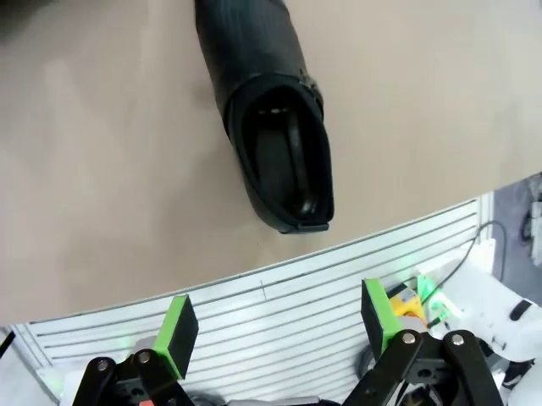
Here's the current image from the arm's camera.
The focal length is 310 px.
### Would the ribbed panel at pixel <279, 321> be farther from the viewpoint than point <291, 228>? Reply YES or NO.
YES.

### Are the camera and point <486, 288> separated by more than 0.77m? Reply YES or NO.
NO.

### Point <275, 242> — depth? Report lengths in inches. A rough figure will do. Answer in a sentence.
Point <275, 242> lies at roughly 13in from the camera.

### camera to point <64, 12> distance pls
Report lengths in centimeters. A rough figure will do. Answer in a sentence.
Point <64, 12> is at a depth of 21cm.

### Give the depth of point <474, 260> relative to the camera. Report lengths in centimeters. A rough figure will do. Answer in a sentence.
Point <474, 260> has a depth from the camera of 57cm.

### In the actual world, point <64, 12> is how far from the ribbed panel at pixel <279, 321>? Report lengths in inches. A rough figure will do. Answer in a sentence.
The segment joining point <64, 12> and the ribbed panel at pixel <279, 321> has a length of 22in.

